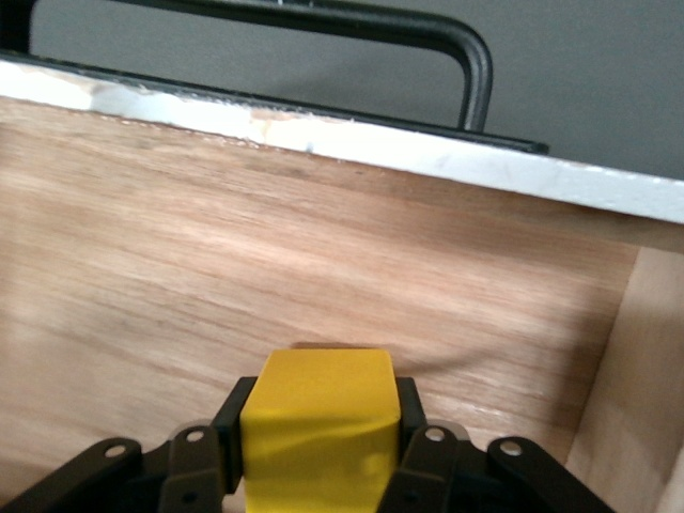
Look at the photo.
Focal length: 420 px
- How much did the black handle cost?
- The photo can't show what the handle cost.
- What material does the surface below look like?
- Light wood
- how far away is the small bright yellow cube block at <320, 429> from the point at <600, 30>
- roughly 25.3 centimetres
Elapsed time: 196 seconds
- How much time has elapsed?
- 196 seconds have elapsed.
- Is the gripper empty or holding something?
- Holding something
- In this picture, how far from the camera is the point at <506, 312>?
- roughly 17.0 centimetres
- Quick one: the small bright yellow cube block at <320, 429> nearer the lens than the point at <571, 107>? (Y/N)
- Y
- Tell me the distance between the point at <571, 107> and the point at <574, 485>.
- roughly 21.7 centimetres
